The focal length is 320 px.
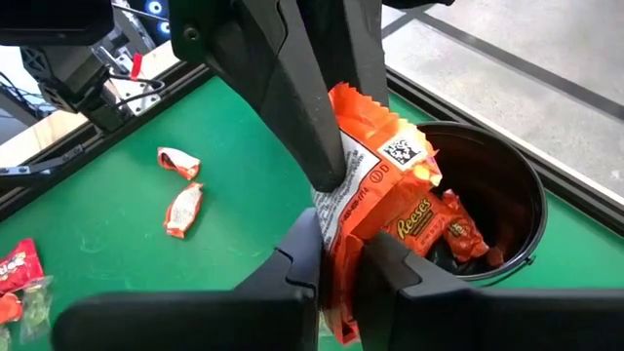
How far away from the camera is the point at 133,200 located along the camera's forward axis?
0.470 metres

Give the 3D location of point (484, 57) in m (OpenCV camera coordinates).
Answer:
(0.864, -0.578, 1.576)

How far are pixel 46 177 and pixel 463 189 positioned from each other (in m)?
0.613

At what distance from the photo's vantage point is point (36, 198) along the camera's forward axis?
511 mm

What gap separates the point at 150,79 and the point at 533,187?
2.092 ft

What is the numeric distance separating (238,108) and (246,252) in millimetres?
247

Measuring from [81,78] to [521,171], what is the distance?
538 mm

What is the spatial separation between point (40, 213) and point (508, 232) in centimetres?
63.9

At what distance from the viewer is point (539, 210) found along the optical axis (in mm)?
244

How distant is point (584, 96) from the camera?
136.1cm

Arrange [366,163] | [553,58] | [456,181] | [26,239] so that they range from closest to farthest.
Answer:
[366,163] → [456,181] → [26,239] → [553,58]

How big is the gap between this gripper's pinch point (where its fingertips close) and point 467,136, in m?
0.238

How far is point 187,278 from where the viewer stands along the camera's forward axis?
0.391 meters

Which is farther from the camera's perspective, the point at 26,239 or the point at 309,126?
the point at 26,239

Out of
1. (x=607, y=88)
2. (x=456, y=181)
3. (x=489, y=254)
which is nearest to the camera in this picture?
(x=489, y=254)

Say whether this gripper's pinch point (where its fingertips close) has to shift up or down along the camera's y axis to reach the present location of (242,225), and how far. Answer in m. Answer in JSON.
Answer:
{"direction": "down", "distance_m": 0.050}

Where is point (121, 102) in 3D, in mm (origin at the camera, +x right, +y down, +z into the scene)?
(-317, -117, 527)

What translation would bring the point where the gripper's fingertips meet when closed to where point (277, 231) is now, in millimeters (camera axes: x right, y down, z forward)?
(-53, 55, 291)

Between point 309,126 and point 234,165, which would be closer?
point 309,126

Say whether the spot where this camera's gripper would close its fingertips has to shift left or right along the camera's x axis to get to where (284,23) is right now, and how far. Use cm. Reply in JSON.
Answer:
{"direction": "left", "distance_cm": 1.8}

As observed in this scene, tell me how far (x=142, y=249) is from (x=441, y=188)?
390 mm

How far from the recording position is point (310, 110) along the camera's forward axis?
0.080m

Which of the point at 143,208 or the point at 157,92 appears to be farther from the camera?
the point at 157,92

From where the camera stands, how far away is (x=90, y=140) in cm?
53.6

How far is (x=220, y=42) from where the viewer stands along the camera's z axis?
0.105m

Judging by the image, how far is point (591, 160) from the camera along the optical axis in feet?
3.965

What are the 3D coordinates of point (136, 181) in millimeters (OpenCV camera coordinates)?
(-268, 14, 487)
